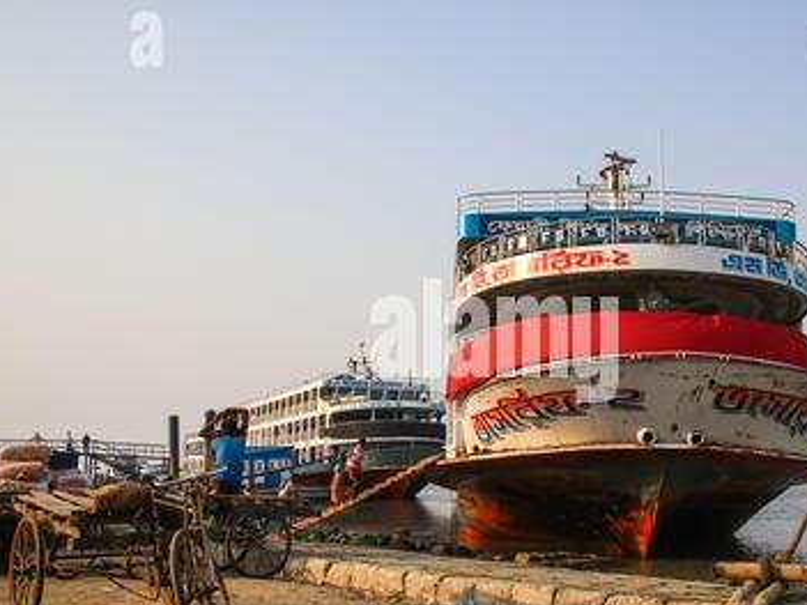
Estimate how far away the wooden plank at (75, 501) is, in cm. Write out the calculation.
Edges: (48, 492), (94, 502)
Physical span ≈ 33.0 cm
Apparent span = √((94 - 48)² + (502 - 492)²) = 47 px
Focal length ≈ 890 px
Distance = focal length × physical span / apparent span = 890 × 33.0 / 47 = 624.9 cm
